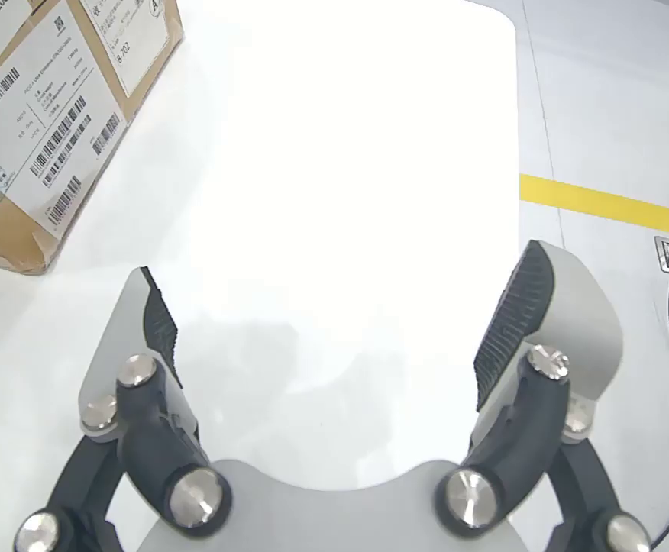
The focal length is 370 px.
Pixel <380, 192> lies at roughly 275 mm from the camera.
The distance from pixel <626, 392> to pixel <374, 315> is 926 mm.
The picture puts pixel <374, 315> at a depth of 245 mm.
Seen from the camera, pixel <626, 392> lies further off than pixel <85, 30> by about 649 mm.
